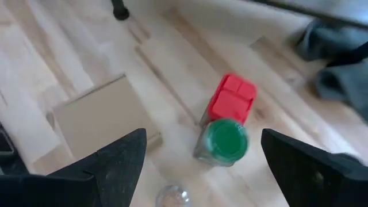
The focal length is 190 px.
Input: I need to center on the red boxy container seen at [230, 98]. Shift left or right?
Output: Right.
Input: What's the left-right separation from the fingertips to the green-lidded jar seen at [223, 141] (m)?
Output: 0.025 metres to the right.
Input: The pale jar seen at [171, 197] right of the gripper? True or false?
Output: False.
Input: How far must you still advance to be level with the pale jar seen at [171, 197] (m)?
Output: 0.066 metres.
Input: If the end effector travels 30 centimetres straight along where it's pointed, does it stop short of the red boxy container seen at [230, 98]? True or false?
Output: False.
